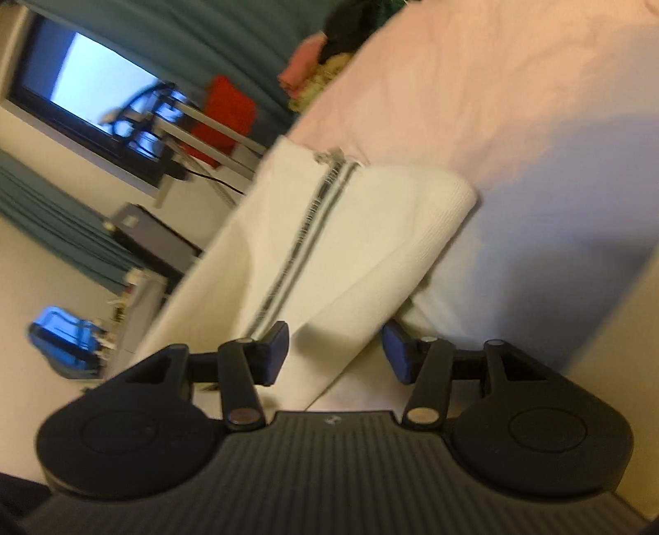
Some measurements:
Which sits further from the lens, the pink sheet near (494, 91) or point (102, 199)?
That would be point (102, 199).
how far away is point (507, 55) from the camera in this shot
Roughly 14.6cm.
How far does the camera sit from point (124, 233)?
The camera is 81.9cm from point (124, 233).
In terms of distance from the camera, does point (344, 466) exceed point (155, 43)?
Nope
